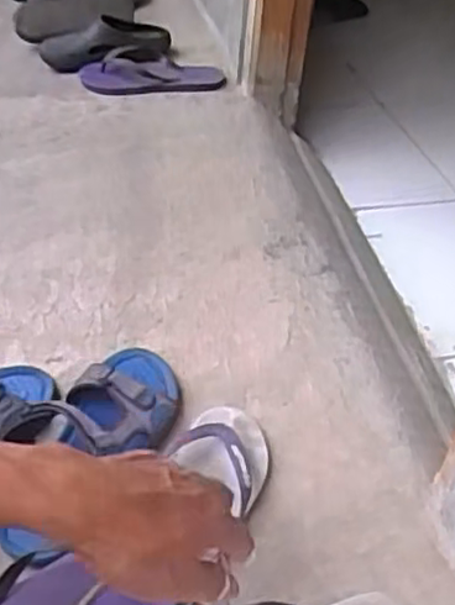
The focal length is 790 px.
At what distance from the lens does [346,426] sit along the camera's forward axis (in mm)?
896

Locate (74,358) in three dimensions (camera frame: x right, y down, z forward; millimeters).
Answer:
(-186, 68, 973)

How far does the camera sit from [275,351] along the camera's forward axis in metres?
0.986

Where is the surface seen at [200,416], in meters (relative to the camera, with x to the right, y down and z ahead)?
(-0.029, 0.124, 0.868)

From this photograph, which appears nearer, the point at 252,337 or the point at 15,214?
the point at 252,337

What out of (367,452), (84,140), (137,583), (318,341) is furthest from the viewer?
(84,140)

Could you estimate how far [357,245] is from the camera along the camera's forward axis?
52.80 inches

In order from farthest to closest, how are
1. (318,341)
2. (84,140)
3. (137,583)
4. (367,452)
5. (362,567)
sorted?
(84,140)
(318,341)
(367,452)
(362,567)
(137,583)

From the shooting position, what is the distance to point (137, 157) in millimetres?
1305

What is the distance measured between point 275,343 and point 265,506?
232mm

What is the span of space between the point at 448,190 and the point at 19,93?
0.837m

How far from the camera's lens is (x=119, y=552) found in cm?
39.9

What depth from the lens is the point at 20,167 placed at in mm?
1277

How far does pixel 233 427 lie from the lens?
2.820ft

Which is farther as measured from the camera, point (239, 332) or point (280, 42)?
point (280, 42)

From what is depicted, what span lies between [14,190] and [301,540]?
2.435 feet

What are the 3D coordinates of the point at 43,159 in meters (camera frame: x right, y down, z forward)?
(-0.299, -0.233, 1.291)

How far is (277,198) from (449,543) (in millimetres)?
607

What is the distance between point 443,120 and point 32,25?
0.956 meters

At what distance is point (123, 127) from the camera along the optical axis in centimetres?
136.5

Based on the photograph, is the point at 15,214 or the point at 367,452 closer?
the point at 367,452

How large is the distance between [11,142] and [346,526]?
0.869m

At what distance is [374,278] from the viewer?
1280mm
